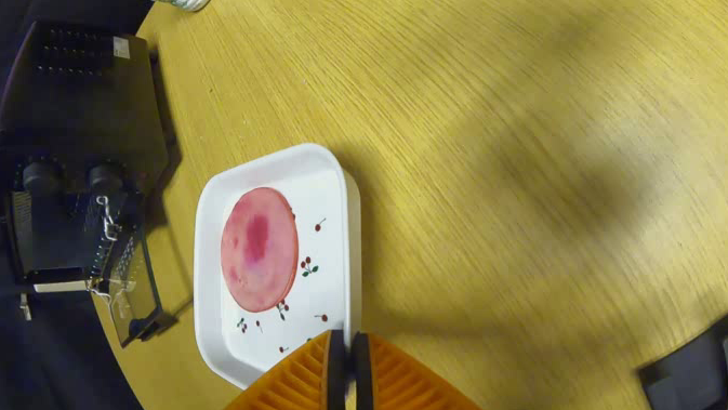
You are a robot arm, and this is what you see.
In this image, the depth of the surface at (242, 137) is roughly 10.3 in.
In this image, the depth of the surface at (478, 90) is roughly 6.3 in.
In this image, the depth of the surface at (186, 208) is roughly 12.3 in.
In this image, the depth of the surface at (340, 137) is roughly 8.2 in.
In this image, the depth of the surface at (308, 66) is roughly 8.7 in.
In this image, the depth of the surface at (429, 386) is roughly 4.0 in.
